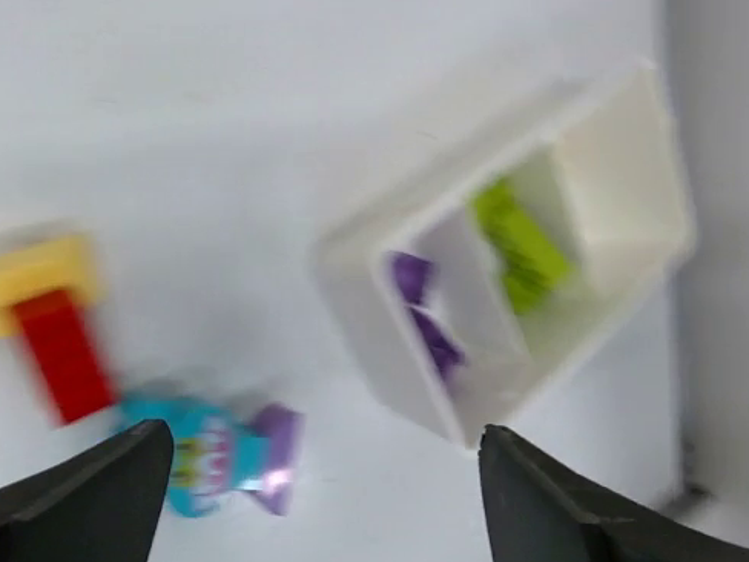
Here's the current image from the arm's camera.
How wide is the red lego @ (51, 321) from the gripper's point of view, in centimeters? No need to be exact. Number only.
3
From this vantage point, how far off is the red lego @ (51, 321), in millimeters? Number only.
280
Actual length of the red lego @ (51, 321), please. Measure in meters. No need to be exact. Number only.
0.06
